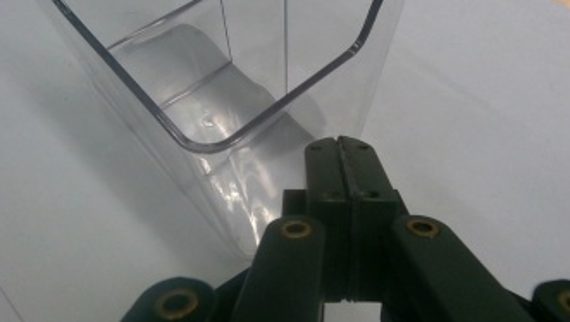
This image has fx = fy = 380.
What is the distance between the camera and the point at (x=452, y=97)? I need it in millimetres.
180 mm

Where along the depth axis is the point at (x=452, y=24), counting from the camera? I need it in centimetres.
20.4 cm

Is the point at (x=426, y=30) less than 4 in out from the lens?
no

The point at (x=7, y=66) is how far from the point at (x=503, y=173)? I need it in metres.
0.245 m

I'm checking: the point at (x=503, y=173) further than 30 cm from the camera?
no

